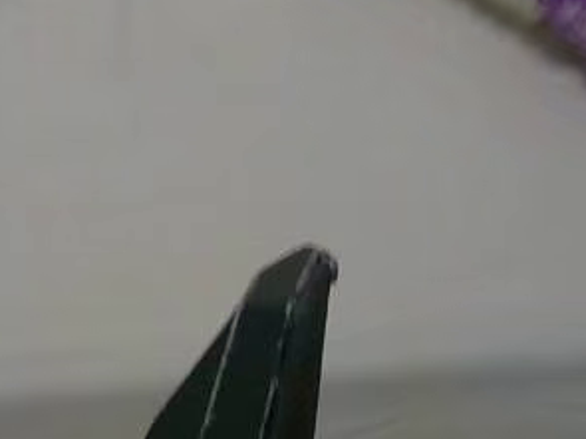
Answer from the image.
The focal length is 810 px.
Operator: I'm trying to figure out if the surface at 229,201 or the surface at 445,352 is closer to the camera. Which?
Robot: The surface at 445,352
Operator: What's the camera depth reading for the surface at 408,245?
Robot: 30.1 centimetres
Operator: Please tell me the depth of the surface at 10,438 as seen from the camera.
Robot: 31.8 centimetres
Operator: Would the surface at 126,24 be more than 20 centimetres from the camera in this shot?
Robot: Yes
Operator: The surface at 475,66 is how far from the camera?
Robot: 34.1 centimetres
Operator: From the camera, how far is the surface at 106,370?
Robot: 30.8 centimetres
